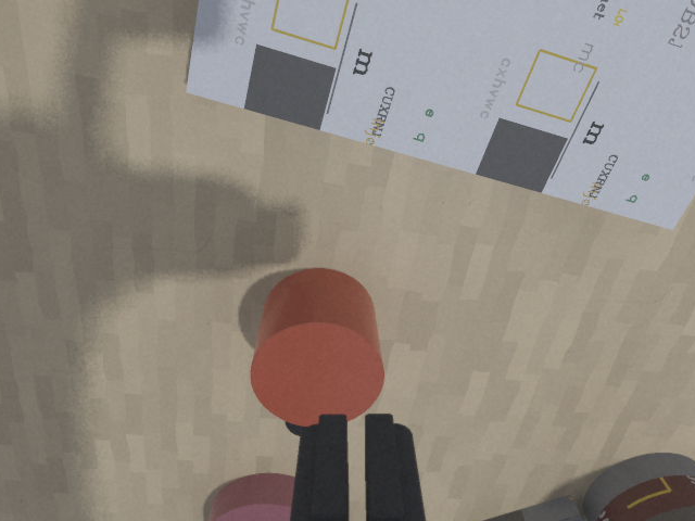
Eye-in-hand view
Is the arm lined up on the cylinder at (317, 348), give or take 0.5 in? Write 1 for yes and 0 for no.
0

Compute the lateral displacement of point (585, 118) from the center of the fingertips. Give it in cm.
My estimate is 8 cm right.

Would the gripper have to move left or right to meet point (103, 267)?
For point (103, 267), it's left.

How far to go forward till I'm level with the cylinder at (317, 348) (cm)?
Something like 7 cm.

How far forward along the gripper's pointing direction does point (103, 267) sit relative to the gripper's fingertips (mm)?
Around 111 mm forward.

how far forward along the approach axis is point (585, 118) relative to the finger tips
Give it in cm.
10 cm or so.

